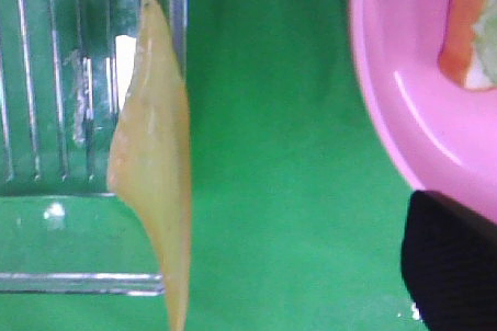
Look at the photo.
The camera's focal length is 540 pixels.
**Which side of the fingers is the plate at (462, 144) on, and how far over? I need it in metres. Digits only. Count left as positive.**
-0.104

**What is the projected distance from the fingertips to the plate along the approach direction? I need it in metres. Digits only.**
0.079

